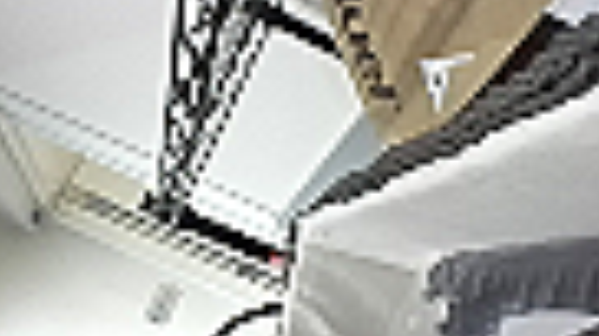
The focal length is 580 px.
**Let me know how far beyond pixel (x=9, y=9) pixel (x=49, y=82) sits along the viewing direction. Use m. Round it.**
0.2 m

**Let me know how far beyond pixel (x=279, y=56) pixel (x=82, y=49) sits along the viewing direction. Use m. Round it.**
0.2 m

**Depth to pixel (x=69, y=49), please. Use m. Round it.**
1.2 m

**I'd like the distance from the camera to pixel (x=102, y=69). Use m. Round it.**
1.3 m

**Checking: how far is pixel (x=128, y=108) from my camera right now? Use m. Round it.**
1.4 m

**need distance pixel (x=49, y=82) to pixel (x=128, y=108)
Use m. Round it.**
0.2 m

